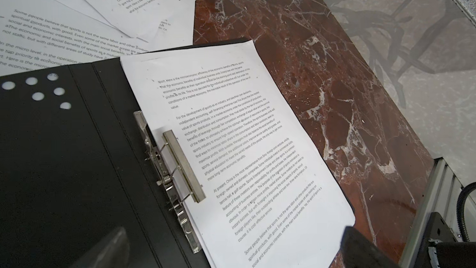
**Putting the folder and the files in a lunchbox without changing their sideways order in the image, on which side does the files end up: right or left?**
Right.

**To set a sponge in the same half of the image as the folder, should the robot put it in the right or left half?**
Left.

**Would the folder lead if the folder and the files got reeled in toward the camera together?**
Yes.

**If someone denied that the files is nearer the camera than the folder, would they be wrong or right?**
Right.

